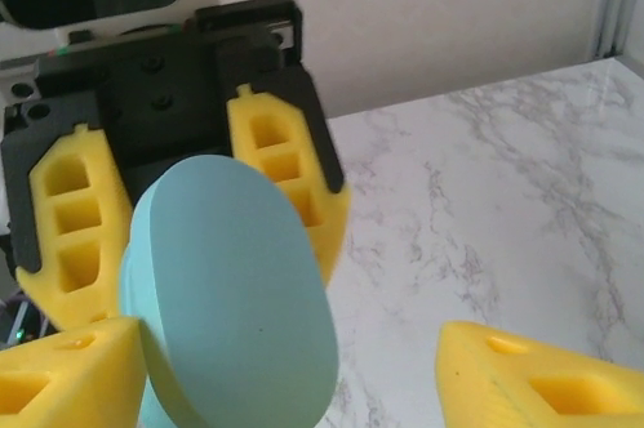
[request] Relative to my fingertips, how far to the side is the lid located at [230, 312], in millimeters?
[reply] left: 10
